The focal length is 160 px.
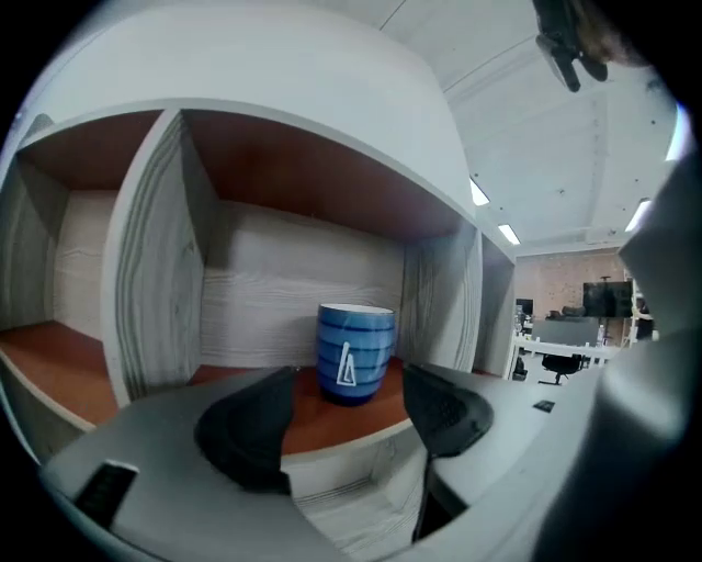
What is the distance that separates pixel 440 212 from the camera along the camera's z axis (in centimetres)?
17.4

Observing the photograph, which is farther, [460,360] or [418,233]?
[418,233]

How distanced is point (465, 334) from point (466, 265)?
3.32 inches

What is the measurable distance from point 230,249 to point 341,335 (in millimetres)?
166

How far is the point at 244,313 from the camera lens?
0.18 metres

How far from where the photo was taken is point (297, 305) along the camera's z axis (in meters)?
0.21

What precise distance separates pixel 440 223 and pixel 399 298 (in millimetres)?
140

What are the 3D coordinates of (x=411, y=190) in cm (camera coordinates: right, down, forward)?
(6.0, -8.8, 14.9)

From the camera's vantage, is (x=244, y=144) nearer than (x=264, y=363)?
Yes

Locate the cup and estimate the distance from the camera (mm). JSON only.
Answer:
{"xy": [354, 353], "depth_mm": 123}

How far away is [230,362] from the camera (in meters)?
0.16

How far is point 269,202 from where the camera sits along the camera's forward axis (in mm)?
180

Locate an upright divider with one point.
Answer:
(154, 263)

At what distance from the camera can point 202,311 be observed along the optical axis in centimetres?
15.5

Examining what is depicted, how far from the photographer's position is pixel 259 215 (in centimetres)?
18.7

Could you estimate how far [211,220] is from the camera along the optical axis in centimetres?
15.7

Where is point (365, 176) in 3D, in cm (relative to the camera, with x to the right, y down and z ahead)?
(1.3, -9.5, 13.9)

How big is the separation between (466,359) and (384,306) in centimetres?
14.5

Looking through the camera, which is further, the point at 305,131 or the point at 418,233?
the point at 418,233
